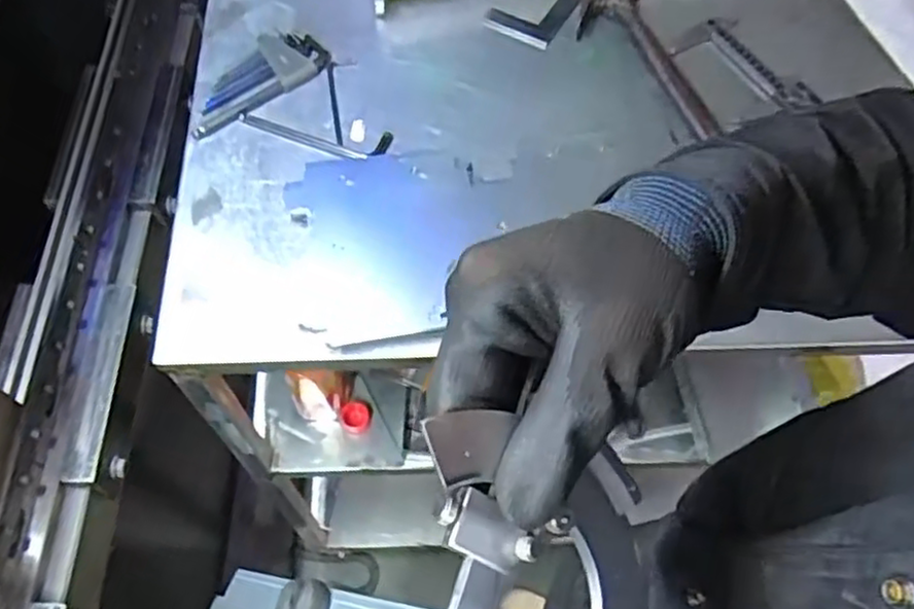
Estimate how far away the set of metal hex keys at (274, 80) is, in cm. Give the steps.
Edges: (200, 113), (394, 137)
Actual span ≈ 20.5 cm
Span in pixels = √((394 − 200)² + (137 − 113)²) = 195 px
Focal length ≈ 730 px
Depth = focal length × actual span ÷ span in pixels = 730 × 20.5 ÷ 195 = 76.7 cm
